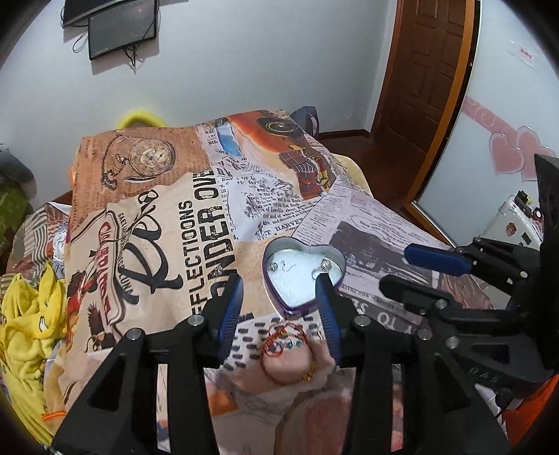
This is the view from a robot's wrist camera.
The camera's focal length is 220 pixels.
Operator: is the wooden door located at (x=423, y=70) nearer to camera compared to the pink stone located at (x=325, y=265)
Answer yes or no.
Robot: No.
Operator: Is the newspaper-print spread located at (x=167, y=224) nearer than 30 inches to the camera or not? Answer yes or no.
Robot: Yes.
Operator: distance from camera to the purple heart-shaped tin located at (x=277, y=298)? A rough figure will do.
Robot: Somewhere near 9 inches.
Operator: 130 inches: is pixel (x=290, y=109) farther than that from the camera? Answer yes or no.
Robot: No.
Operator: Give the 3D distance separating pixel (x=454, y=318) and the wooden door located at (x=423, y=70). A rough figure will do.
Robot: It's about 80 inches.
